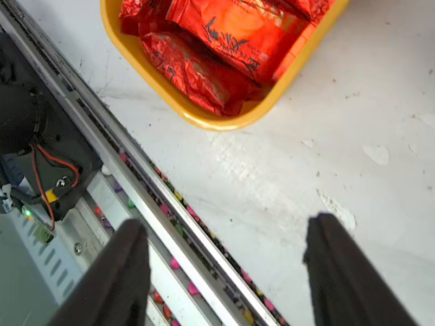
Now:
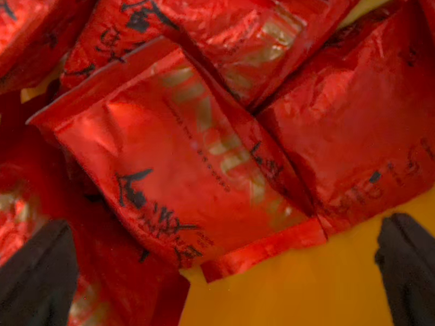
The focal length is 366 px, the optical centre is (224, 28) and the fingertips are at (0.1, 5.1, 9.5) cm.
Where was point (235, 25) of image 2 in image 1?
out of view
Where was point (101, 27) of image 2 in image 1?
out of view
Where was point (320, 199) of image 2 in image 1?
[307, 11]
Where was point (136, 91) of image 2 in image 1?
out of view
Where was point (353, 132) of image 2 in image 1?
out of view
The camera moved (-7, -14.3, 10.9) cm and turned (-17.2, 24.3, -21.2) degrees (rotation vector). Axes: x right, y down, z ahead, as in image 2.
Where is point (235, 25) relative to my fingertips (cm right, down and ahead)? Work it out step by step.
In image 1: out of view, so can't triangulate
Depth: about 10.3 cm
Right of the camera = (x - centre x) * depth / focal length = (235 - 224) * 10.3 / 366 = 0.3 cm
Down from the camera = (y - centre y) * depth / focal length = (25 - 28) * 10.3 / 366 = -0.1 cm
From the fingertips = (right, down, depth) - fingertips = (0.3, -0.1, 10.3) - (0.1, 5.1, 9.5) = (0.2, -5.2, 0.8) cm
Between the fingers? no
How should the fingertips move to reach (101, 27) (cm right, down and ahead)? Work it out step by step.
In image 1: out of view, so can't triangulate
Depth: about 10.7 cm
Right of the camera = (x - centre x) * depth / focal length = (101 - 224) * 10.7 / 366 = -3.6 cm
Down from the camera = (y - centre y) * depth / focal length = (27 - 28) * 10.7 / 366 = 0.0 cm
From the fingertips = (right, down, depth) - fingertips = (-3.6, 0.0, 10.7) - (0.1, 5.1, 9.5) = (-3.7, -5.1, 1.2) cm
Between the fingers? no
